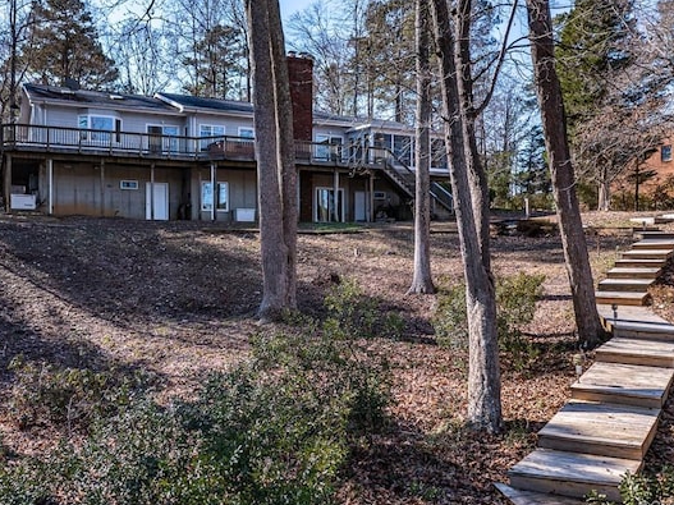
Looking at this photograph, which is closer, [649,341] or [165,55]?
[649,341]

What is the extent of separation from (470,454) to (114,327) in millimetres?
6346

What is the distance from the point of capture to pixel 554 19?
7164 mm

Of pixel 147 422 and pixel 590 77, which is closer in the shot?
pixel 147 422

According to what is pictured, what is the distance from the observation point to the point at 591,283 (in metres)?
7.13

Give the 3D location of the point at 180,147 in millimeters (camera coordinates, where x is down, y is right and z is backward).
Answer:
(-4213, -6275, -22296)

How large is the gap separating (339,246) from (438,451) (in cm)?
1070

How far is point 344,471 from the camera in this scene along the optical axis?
4.56 metres

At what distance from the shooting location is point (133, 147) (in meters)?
21.2

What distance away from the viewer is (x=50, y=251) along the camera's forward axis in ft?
41.7

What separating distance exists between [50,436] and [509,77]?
6.65 metres

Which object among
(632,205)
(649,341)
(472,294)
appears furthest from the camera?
(632,205)

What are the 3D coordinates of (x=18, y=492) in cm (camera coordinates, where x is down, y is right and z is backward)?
(134, -177, -306)

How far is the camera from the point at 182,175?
23583 mm

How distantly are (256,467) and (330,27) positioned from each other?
884 cm

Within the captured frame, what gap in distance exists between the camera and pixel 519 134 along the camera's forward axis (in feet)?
97.9

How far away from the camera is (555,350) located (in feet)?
23.5

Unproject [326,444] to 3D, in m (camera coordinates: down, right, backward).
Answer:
(1.17, -0.06, -3.42)

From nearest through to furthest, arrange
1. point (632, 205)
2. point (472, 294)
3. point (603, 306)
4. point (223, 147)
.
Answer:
point (472, 294) < point (603, 306) < point (223, 147) < point (632, 205)

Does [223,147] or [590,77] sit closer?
[590,77]

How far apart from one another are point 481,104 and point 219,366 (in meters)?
4.53

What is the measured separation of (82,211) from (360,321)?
55.4 feet

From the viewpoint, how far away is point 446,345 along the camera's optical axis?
23.5 feet
